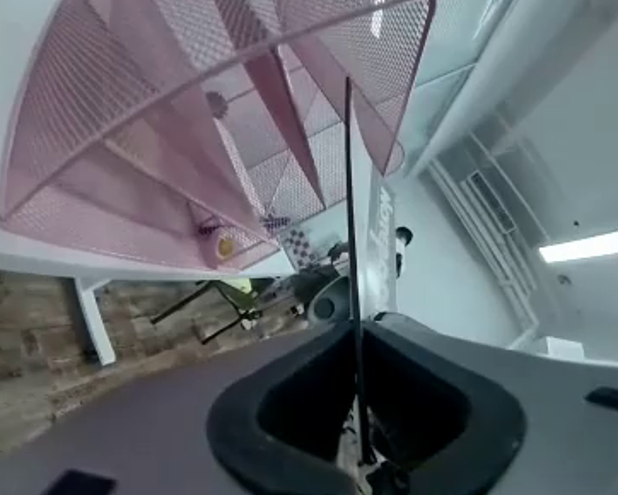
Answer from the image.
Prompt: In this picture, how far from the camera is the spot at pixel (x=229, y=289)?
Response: about 54.0 in

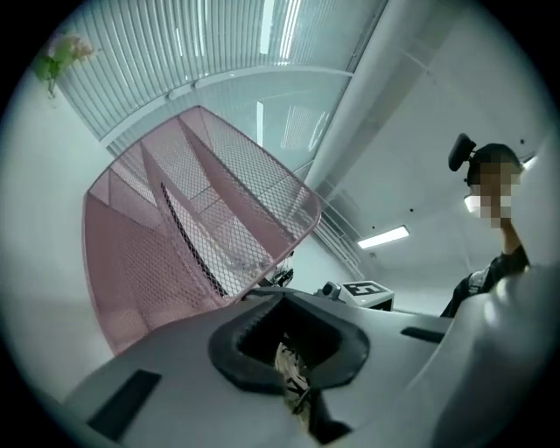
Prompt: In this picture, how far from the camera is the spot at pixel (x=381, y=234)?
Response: about 82.0 in

